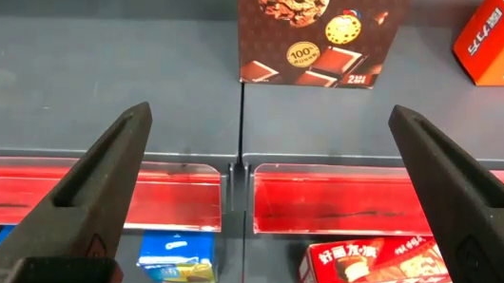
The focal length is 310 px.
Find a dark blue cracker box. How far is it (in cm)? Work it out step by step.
Pixel: (177, 259)
Opposite edges: (139, 258), (214, 258)
Size in pixels = 214 - 139 = 75 px
Real size ≈ 10.2 cm
Distance from the camera = focal length * real size / size in pixels = 310 * 10.2 / 75 = 42.2 cm
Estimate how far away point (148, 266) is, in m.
0.430
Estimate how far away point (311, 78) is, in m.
0.212
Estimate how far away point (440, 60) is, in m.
0.238
